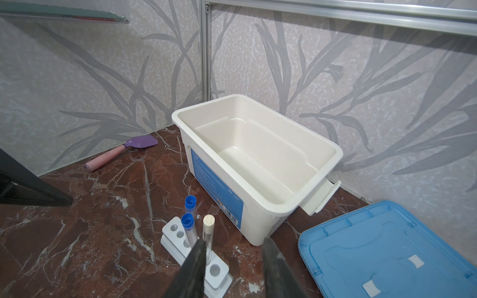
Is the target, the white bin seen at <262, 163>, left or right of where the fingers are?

Right

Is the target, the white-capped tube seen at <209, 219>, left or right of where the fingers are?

Left

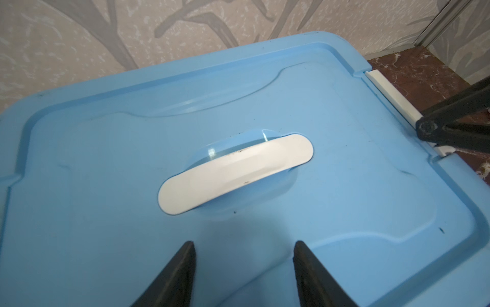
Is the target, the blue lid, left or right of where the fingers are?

Right

